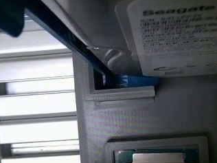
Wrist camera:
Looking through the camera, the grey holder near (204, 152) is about 0.142 meters away.
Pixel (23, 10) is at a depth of 0.049 meters.
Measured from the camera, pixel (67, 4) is 0.049 meters away.
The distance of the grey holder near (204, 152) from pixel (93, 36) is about 0.107 meters.
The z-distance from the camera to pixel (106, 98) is 0.140 meters.
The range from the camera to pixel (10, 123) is 0.180 meters.
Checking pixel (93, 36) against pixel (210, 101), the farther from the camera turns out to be pixel (210, 101).
